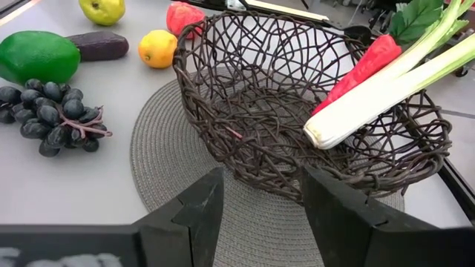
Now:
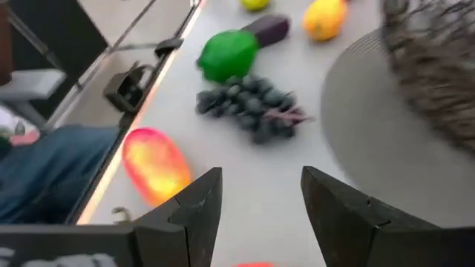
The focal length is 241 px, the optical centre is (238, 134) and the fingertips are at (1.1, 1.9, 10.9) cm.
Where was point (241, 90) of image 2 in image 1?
[39, 95]
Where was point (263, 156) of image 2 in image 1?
[51, 169]
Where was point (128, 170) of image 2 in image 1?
out of view
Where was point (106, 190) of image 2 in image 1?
out of view
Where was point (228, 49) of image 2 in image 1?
[37, 50]
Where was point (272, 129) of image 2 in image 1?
[66, 140]
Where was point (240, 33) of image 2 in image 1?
[60, 38]
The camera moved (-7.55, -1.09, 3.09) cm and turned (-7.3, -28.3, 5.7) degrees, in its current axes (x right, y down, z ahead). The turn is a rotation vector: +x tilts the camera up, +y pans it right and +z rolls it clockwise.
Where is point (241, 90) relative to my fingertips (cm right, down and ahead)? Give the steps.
Same point in image 1: (39, 95)
Lens distortion: small
Without the rotation = (39, 95) rotated by (7.3, 28.3, -5.7) degrees = (185, 85)
Shift in x = 185 - 241 = -56 px
Pixels from centre = 185 - 238 = -53 px
Depth = (focal length * move right - pixels from centre * move ahead) / shift = (241 * (-7.55) - (-53) * 3.09) / (-56) = (-1819.55 - (-163.77)) / (-56) = -1655.78 / (-56) = 29.6 cm
Right of the camera = (x - centre x) * depth / focal length = (241 - 238) * 29.6 / 241 = 0.4 cm
Down from the camera = (y - centre y) * depth / focal length = (90 - 134) * 29.6 / 241 = -5.4 cm
Offset = (right, down, depth) - fingertips = (0.4, -5.4, 29.6) - (1.1, 1.9, 10.9) = (-0.7, -7.3, 18.7) cm
Between the fingers? no
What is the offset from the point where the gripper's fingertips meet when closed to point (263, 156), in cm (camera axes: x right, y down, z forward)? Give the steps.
Same point in image 1: (51, 169)
Lens distortion: small
Without the rotation = (51, 169) rotated by (7.3, 28.3, -5.7) degrees = (201, 143)
Shift in x = 201 - 263 = -62 px
Pixels from centre = 201 - 238 = -37 px
Depth = (focal length * move right - pixels from centre * move ahead) / shift = (241 * (-7.55) - (-37) * 3.09) / (-62) = (-1819.55 - (-114.33)) / (-62) = -1705.22 / (-62) = 27.5 cm
Right of the camera = (x - centre x) * depth / focal length = (263 - 238) * 27.5 / 241 = 2.9 cm
Down from the camera = (y - centre y) * depth / focal length = (156 - 134) * 27.5 / 241 = 2.5 cm
Offset = (right, down, depth) - fingertips = (2.9, 2.5, 27.5) - (1.1, 1.9, 10.9) = (1.8, 0.6, 16.6) cm
Between the fingers? no
